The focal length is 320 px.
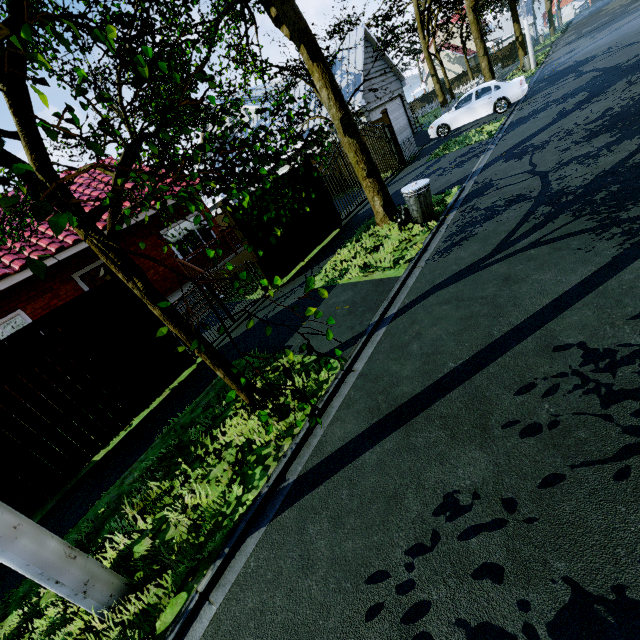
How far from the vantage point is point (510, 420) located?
2744mm

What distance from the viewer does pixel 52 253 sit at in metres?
9.38

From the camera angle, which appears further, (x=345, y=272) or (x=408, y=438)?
(x=345, y=272)

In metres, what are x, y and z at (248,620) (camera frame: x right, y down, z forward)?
(-0.55, 2.33, 2.48)

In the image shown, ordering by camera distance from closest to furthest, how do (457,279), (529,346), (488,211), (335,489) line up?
(335,489), (529,346), (457,279), (488,211)

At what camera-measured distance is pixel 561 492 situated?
2.16 metres

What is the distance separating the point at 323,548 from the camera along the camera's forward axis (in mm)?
2637

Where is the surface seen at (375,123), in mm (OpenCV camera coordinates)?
(2595, -9187, 14961)

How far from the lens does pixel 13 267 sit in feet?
29.2

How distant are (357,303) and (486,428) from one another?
11.6 ft

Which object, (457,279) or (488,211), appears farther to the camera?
(488,211)

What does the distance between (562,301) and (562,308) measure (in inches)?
5.2

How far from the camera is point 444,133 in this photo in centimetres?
1691

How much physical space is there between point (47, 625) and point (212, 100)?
5.12 m

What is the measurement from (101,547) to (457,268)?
6267 mm

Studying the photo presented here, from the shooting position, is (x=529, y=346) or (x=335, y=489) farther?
(x=529, y=346)

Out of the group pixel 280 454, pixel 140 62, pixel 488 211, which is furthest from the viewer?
pixel 488 211

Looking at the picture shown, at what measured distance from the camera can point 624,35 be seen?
53.8ft

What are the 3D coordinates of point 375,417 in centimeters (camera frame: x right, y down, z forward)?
(61, 107, 353)

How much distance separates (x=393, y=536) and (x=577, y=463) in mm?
1420

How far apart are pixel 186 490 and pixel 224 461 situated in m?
0.55

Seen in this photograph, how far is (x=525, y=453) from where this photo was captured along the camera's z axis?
2.47m

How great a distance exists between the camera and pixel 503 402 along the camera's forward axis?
291 cm
